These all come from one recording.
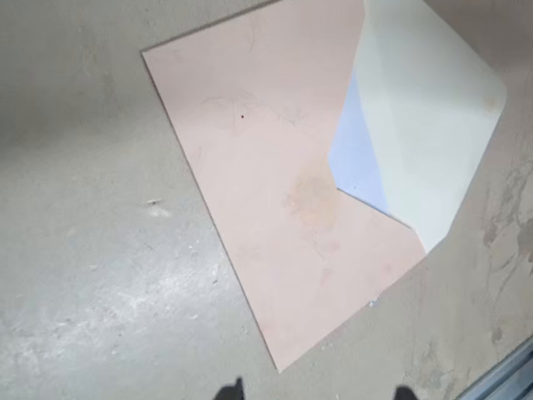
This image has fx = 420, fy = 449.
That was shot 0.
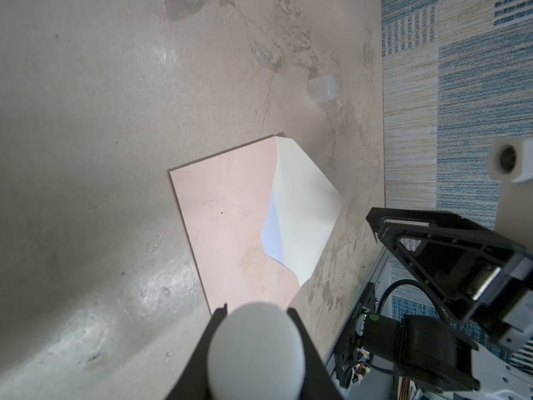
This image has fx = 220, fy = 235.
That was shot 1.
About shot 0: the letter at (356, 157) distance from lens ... 8.8 inches
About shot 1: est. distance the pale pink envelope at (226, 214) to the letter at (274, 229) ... 2.5 inches
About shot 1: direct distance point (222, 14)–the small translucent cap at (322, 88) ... 5.2 inches
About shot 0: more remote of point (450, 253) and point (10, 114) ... point (450, 253)
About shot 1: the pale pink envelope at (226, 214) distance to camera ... 6.6 inches
